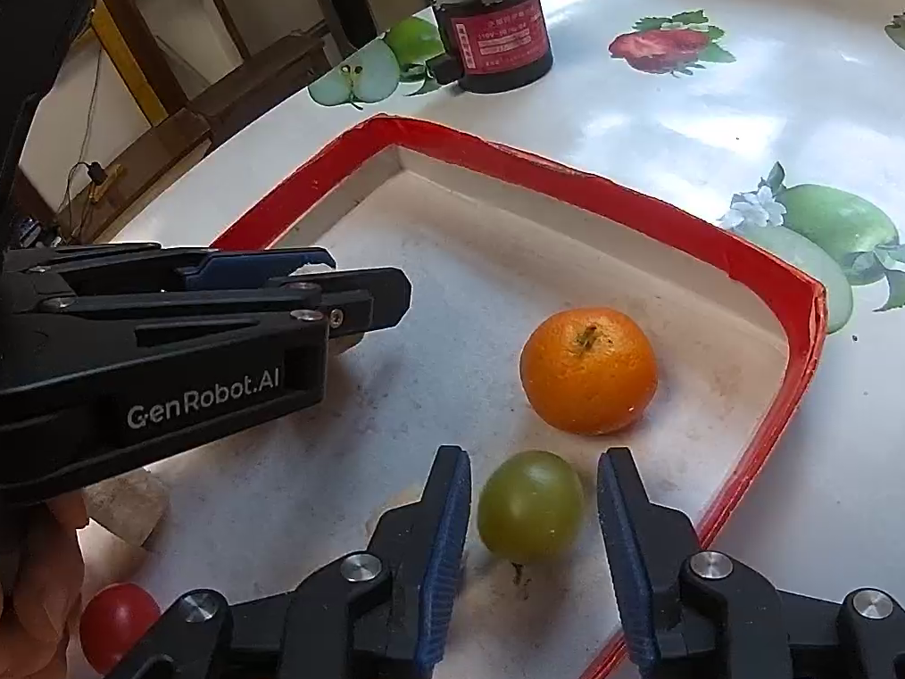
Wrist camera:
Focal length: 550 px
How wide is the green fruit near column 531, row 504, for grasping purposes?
I'd estimate 0.025 m.

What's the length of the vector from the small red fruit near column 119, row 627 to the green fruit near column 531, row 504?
Straight line: 0.132 m.

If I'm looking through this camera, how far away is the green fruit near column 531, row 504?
0.114 m, roughly.

